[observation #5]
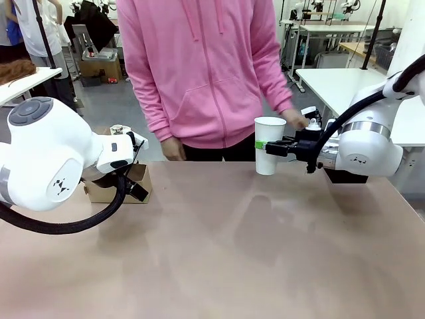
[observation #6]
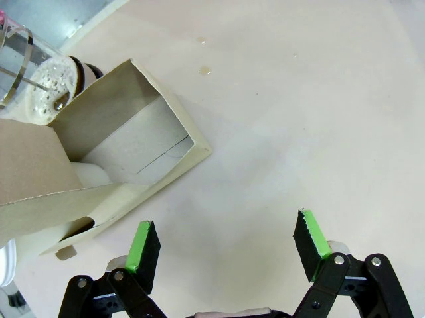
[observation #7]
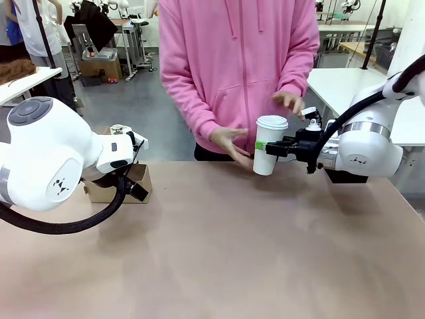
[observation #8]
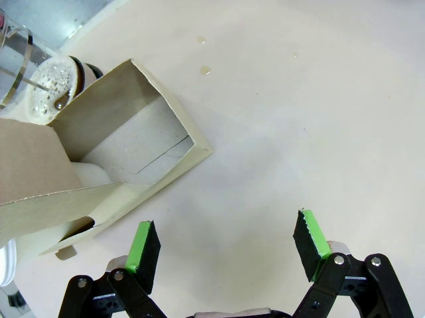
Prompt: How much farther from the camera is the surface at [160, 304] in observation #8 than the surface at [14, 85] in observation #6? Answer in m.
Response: 0.088 meters

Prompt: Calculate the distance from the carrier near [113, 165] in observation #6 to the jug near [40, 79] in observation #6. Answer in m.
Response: 0.125 meters

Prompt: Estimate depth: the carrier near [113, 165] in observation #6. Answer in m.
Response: 0.257 meters

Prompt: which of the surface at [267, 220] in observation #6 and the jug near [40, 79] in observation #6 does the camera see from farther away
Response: the surface at [267, 220] in observation #6

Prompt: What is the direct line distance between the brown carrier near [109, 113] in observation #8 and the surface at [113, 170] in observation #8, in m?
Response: 0.068 meters

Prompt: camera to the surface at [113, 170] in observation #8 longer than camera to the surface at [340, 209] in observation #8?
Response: yes

